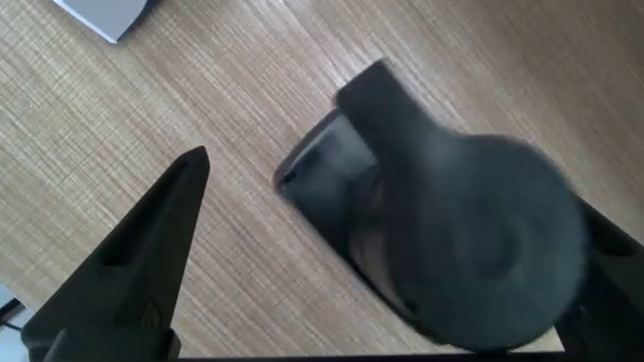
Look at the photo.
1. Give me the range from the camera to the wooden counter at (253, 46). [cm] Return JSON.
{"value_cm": 17}
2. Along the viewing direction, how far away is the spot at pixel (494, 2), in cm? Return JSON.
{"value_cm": 18}
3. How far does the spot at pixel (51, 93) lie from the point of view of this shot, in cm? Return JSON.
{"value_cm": 17}
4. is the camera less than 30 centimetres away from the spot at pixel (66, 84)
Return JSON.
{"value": true}
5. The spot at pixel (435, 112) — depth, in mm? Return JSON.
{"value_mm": 183}
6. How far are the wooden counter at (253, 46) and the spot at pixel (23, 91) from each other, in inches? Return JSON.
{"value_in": 4}
